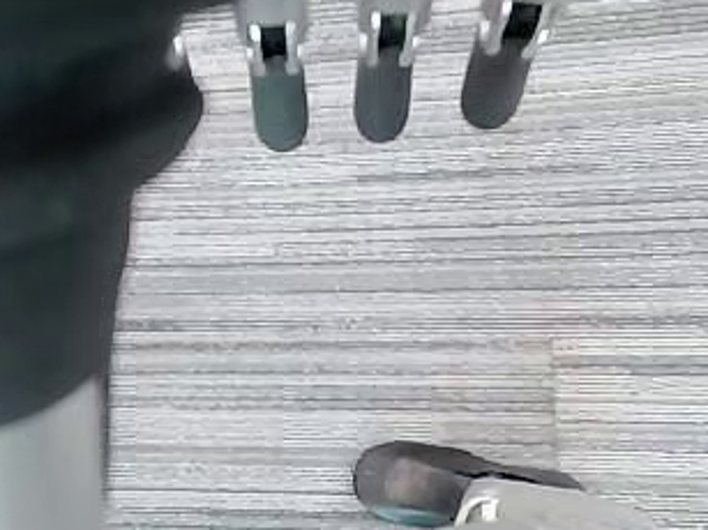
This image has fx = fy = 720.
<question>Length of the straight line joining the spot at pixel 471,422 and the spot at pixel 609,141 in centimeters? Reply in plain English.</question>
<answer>Somewhere around 24.9cm.</answer>
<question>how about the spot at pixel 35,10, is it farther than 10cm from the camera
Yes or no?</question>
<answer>no</answer>
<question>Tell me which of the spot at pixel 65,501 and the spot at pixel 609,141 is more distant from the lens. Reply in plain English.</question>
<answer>The spot at pixel 609,141 is further away.</answer>
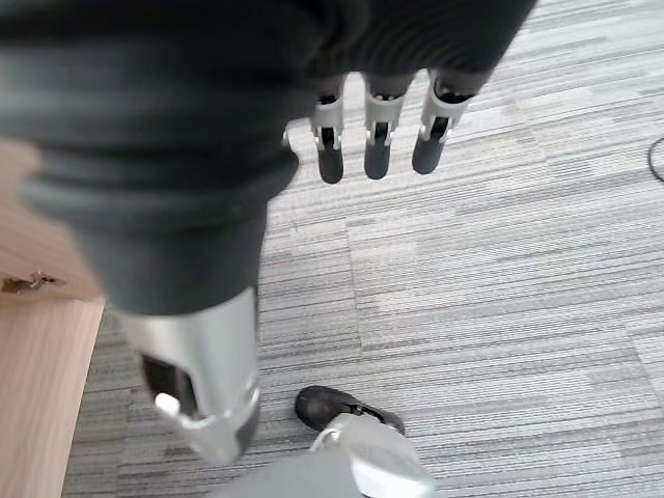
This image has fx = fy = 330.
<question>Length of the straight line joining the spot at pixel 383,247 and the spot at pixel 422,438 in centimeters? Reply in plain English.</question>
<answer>Somewhere around 33.0cm.</answer>
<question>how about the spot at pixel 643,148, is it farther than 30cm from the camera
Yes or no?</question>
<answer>yes</answer>
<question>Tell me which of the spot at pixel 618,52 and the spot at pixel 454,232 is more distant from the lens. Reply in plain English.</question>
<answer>The spot at pixel 618,52 is further away.</answer>
